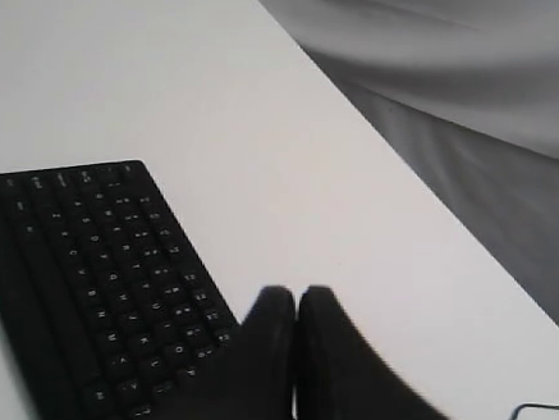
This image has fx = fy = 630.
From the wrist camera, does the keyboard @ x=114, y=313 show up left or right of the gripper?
Left

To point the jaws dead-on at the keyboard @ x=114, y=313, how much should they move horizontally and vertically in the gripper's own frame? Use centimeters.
Left 11.7 centimeters; down 15.7 centimeters

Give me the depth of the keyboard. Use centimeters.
43.2 centimeters

